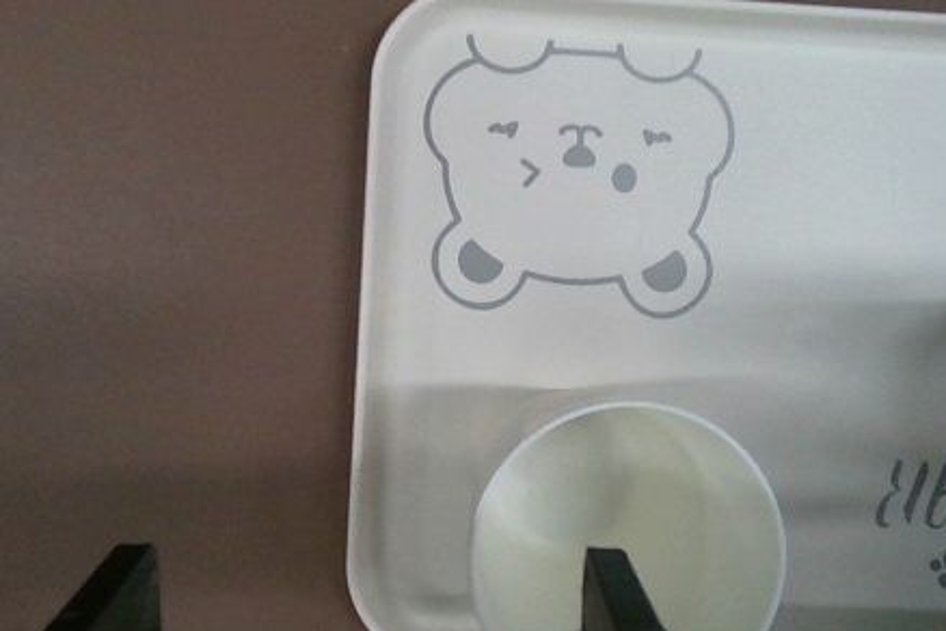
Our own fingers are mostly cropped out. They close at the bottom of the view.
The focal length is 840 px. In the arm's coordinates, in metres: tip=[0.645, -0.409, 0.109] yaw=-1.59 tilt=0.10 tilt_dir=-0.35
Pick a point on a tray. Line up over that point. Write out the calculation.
Tray: at (847, 150)
Where the gripper would land: (380, 475)
Gap right in the picture ≈ 0.160 m
Gap up in the picture ≈ 0.105 m
Picture right, in the arm's axes = (cos(yaw), sin(yaw)) = (cos(-1.59), sin(-1.59)) = (-0.019, -1.000)
Picture up, in the arm's axes = (-sin(yaw), cos(yaw)) = (1.000, -0.019)
Move = gap right × picture right + gap up × picture up = 0.160 × (-0.019, -1.000) + 0.105 × (1.000, -0.019) = (0.102, -0.162) m
Target = tip + move = (0.645, -0.409) + (0.102, -0.162) = (0.747, -0.571) m
Distance to move = √(0.102² + (-0.162)²) = 0.191 m
Lined up before moving (within 0.02 m)? 0.191 ≥ 0.02, so no
